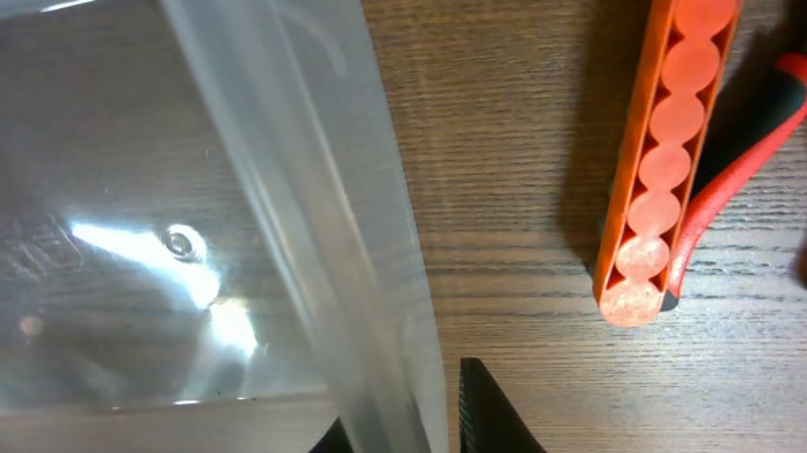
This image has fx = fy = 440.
Give the up/down error between the gripper's forward axis and the orange-and-black pliers, measured in the wrist camera view. No need to be exact.

5 centimeters up

How far apart sideways are the gripper tips and the orange-and-black pliers, and in what direction? No need to be exact.

10 centimeters right

Would moving the gripper 10 centimeters in its pointing direction leave it still before the orange-and-black pliers?

no

